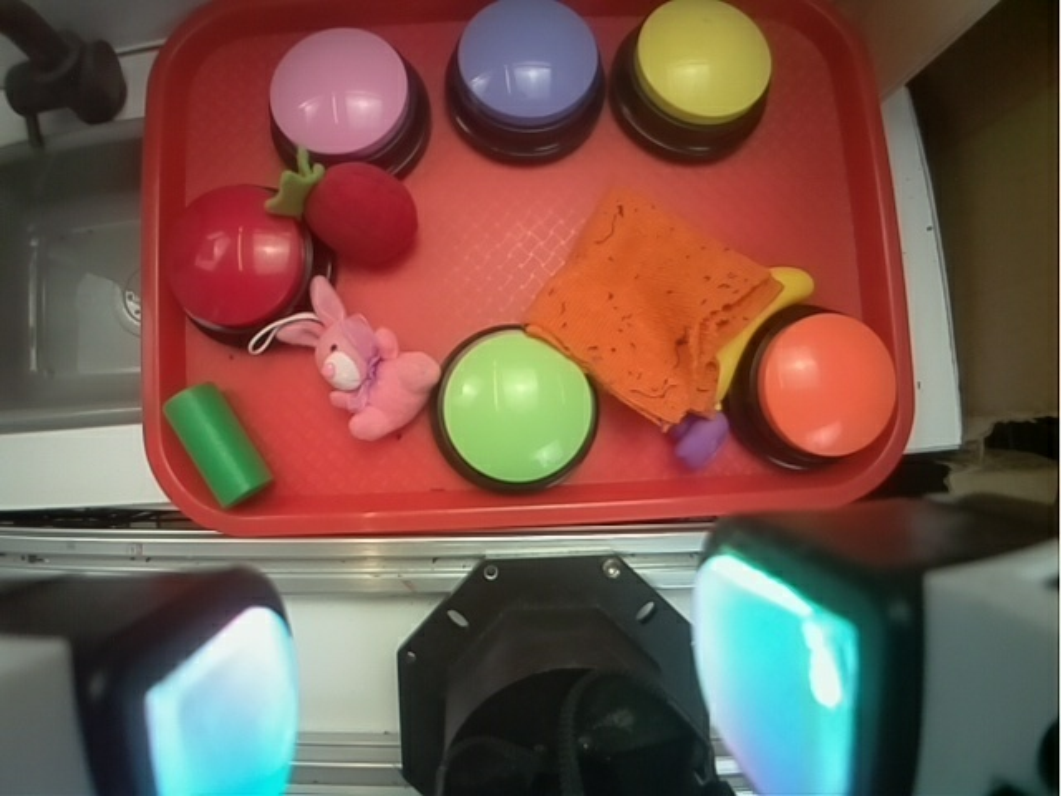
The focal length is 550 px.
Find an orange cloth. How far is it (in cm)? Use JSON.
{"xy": [647, 299], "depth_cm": 27.3}
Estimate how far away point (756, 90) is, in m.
0.270
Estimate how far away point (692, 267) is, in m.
0.259
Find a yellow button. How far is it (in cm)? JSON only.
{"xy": [702, 62], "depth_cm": 26.7}
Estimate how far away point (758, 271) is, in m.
0.256
